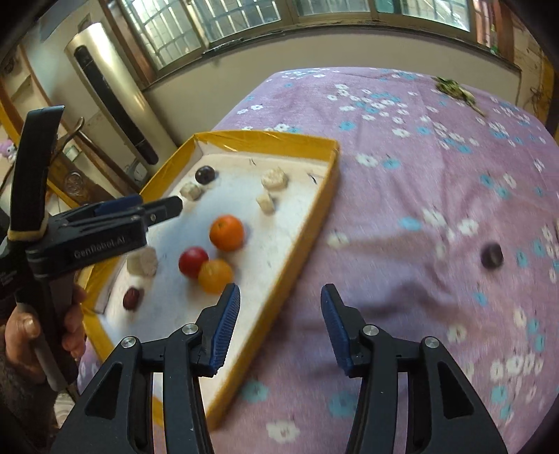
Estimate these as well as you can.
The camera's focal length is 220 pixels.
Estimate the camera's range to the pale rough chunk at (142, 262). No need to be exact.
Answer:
20 centimeters
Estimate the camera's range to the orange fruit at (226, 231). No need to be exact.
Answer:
20 centimeters
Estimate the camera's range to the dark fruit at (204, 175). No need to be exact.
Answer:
27 centimeters
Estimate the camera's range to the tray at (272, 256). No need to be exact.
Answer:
20 centimeters
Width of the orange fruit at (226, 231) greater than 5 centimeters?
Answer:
no
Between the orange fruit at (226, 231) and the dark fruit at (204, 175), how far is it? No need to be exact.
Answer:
12 centimeters
